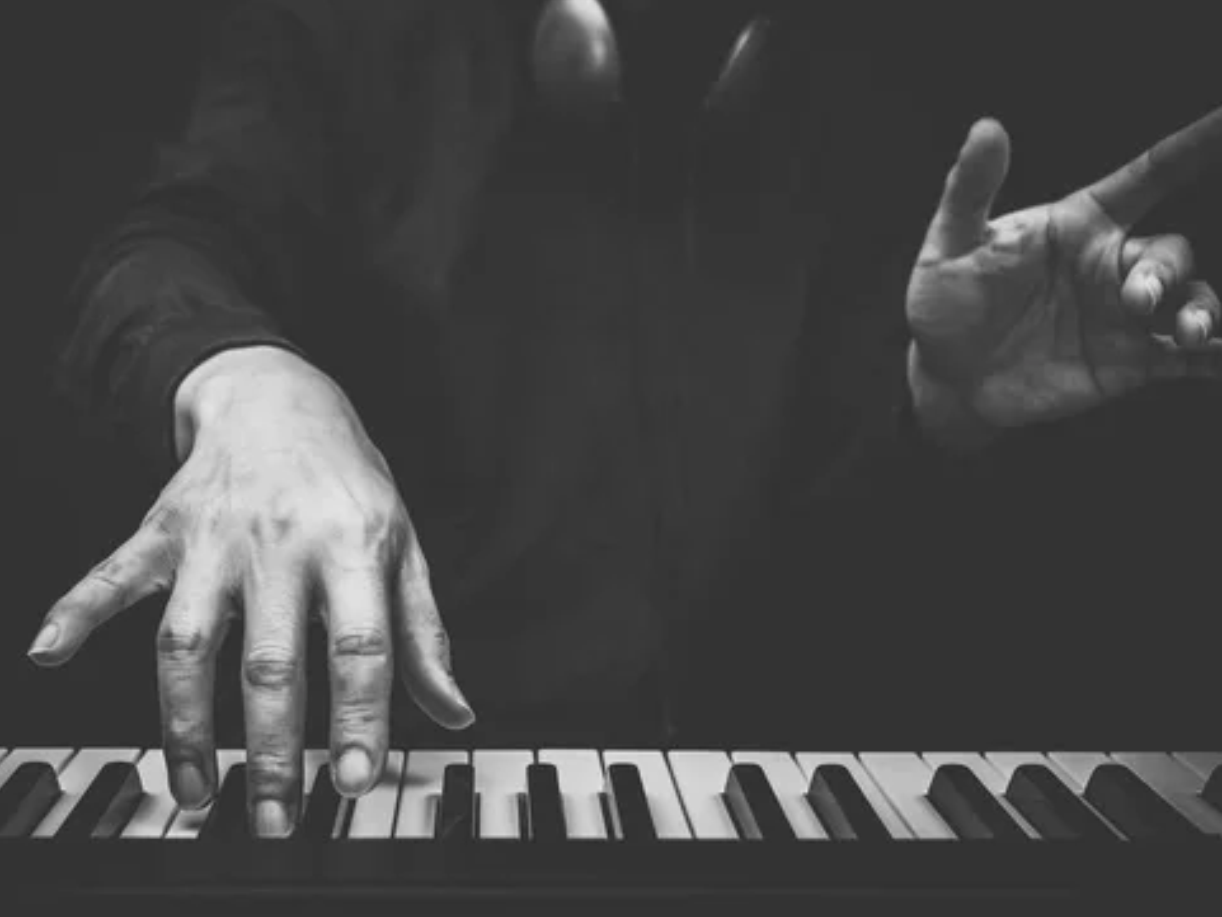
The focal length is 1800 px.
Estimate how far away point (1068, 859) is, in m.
0.53
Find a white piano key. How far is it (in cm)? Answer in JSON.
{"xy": [3, 778], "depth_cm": 63.6}
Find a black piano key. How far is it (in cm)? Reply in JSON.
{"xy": [1136, 806], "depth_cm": 60.3}
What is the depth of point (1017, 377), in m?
0.83
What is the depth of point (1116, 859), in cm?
53.3
